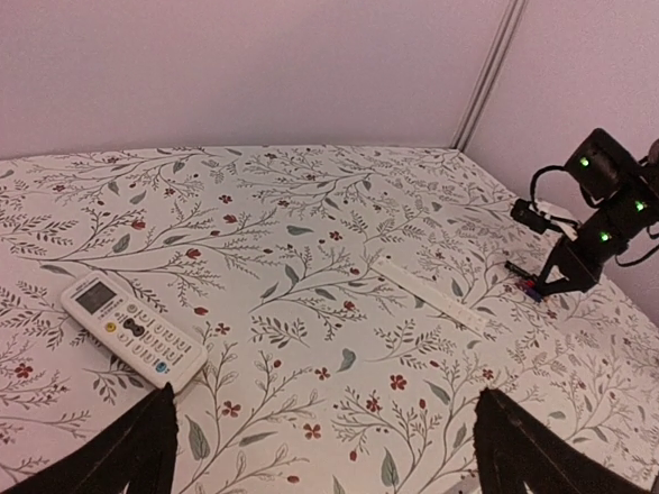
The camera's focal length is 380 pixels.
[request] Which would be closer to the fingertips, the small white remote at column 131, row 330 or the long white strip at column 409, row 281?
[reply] It's the small white remote that's closer.
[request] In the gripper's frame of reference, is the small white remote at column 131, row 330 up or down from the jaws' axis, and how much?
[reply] Move 9.9 cm down.
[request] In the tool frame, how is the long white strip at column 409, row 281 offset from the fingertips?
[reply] The gripper should go 9.5 cm right, 16.0 cm down and 29.3 cm forward.
